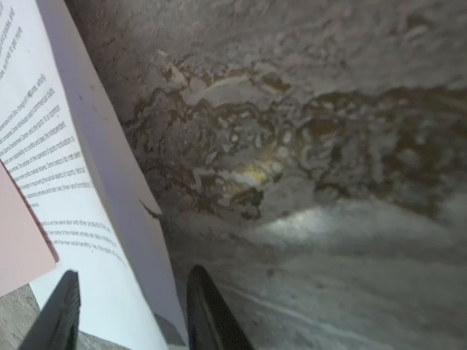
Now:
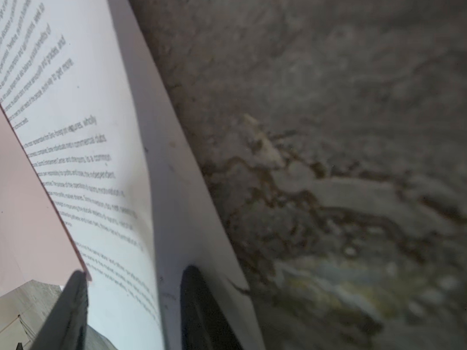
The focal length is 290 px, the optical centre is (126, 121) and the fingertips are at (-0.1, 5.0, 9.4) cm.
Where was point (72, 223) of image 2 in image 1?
[39, 201]
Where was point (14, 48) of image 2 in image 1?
out of view
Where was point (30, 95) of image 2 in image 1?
out of view
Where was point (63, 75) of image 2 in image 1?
[17, 45]
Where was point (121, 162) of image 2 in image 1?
[66, 109]
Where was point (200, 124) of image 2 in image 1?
[131, 68]
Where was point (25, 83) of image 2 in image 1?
out of view
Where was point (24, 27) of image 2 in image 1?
out of view
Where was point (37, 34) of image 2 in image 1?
out of view
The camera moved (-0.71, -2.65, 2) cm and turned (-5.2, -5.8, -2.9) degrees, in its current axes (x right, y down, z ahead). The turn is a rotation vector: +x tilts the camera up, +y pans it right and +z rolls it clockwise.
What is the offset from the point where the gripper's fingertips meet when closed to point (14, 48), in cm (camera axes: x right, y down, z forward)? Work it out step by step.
Same point in image 1: out of view, so can't triangulate
Depth by eye ~ 12.4 cm
Right of the camera ~ -4.8 cm
Down from the camera ~ -2.9 cm
From the fingertips = (right, down, depth) - fingertips = (-4.8, -2.9, 12.4) - (-0.1, 5.0, 9.4) = (-4.7, -7.9, 3.0) cm
Between the fingers? no
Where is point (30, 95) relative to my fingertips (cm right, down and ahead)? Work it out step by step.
Same point in image 1: out of view, so can't triangulate
Depth by eye ~ 13.5 cm
Right of the camera = (x - centre x) * depth / focal length = (30 - 126) * 13.5 / 290 = -4.5 cm
Down from the camera = (y - centre y) * depth / focal length = (95 - 121) * 13.5 / 290 = -1.2 cm
From the fingertips = (right, down, depth) - fingertips = (-4.5, -1.2, 13.5) - (-0.1, 5.0, 9.4) = (-4.4, -6.2, 4.1) cm
Between the fingers? no
